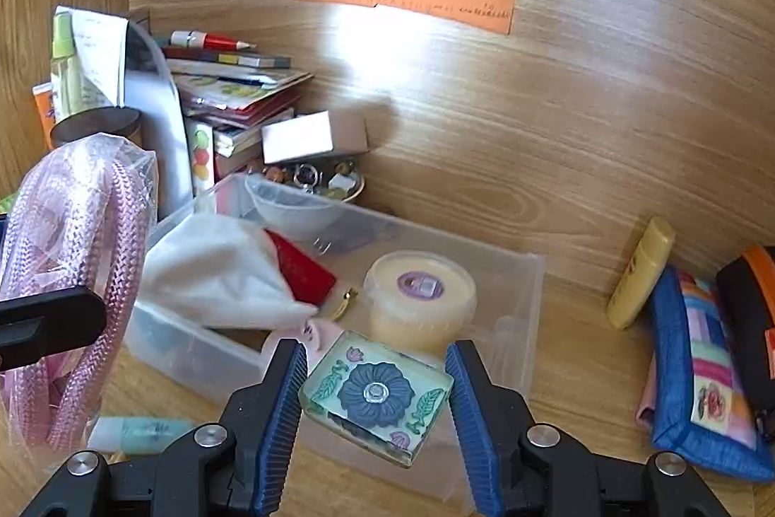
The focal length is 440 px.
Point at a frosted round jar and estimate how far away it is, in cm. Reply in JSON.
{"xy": [424, 298], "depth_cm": 25.5}
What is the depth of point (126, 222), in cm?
11.4
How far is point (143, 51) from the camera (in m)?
0.304
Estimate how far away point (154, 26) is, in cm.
45.4
